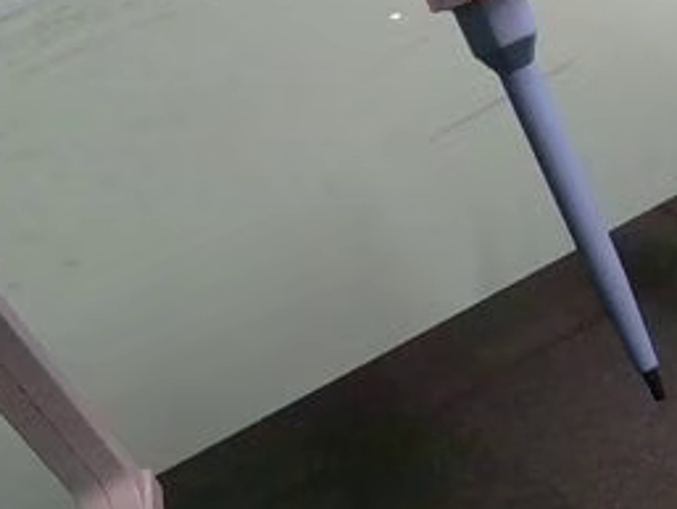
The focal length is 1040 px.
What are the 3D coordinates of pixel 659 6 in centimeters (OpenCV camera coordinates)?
(24.0, -18.5, 74.7)

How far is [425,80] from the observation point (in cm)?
73.3

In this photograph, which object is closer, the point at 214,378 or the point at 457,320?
the point at 457,320

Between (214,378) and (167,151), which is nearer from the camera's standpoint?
(167,151)

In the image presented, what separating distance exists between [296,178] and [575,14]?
23.3cm

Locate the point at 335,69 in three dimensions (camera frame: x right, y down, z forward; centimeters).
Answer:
(-0.1, -12.8, 71.1)

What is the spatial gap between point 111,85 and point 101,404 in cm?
23.3

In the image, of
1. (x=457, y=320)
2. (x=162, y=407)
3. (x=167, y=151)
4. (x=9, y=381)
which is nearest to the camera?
(x=9, y=381)

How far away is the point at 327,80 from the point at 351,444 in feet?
1.211

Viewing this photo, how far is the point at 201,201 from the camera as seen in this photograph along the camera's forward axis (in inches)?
28.56

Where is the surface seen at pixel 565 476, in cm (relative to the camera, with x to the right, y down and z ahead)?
(7.3, 7.0, 33.5)

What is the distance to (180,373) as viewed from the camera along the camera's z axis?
77.6 centimetres

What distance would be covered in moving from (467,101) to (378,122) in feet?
0.229

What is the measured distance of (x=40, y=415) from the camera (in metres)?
0.384

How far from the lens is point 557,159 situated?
0.800ft

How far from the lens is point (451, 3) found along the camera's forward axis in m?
0.230

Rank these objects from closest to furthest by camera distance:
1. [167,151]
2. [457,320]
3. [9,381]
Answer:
1. [9,381]
2. [457,320]
3. [167,151]

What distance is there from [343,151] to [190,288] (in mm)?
144

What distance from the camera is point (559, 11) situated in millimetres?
726

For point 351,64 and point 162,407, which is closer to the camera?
point 351,64

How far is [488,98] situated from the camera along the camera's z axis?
2.474 ft

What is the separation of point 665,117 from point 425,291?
23.1 cm

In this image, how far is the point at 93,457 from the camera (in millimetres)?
406
